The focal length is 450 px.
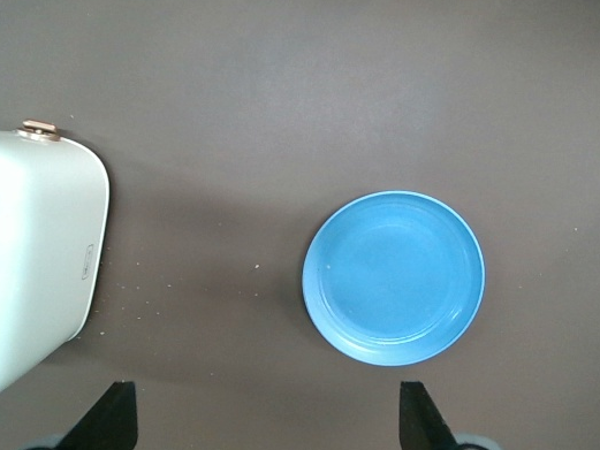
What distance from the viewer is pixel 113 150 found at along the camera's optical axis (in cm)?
48.4

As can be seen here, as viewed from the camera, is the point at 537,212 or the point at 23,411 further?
the point at 23,411

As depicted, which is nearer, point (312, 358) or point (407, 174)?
point (407, 174)

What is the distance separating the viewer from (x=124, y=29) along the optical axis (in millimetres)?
463

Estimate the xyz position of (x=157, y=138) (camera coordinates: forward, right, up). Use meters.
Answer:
(0.483, -0.155, 0.094)

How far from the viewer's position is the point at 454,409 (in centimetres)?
54.2

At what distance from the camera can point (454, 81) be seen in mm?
477

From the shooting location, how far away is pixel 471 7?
0.465 meters

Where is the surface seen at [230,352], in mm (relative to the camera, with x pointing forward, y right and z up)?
(526, -82, -151)

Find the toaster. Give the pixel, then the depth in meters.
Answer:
[6,274], 0.342 meters

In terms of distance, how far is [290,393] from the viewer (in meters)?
0.536

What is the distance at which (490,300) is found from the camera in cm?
52.0

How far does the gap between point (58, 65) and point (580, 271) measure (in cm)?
62.6

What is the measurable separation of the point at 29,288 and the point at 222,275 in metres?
0.200

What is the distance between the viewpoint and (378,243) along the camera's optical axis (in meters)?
0.500

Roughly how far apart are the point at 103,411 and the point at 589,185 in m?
0.541

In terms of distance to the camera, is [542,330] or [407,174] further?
[542,330]

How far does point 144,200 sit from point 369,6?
319mm
